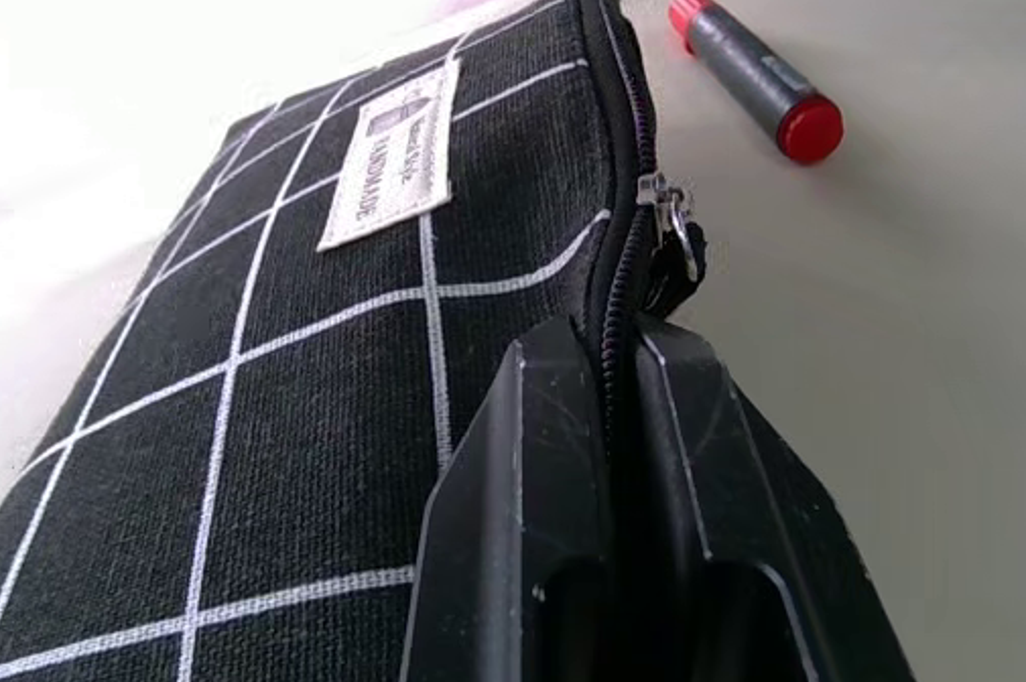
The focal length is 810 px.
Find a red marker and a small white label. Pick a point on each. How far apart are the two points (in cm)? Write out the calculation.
Red marker: at (762, 82), depth ≈ 19.7 cm
Small white label: at (393, 183), depth ≈ 14.6 cm
Difference in the image plane ≈ 8.8 cm
Depth difference = 19.7 - 14.6 = 5.1 cm
Total distance = √(difference in the image plane² + depth difference²) = √(8.8² + 5.1²) = 10.2 cm
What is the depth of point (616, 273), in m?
0.102
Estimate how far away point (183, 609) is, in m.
0.098
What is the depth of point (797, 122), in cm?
18.5
